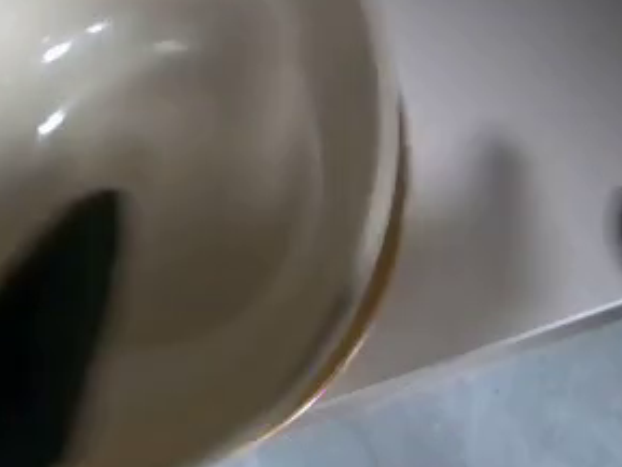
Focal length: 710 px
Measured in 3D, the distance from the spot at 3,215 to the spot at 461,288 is 12.2 centimetres.
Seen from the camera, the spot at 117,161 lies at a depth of 18.5 centimetres.
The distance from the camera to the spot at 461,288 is 19.1 centimetres.
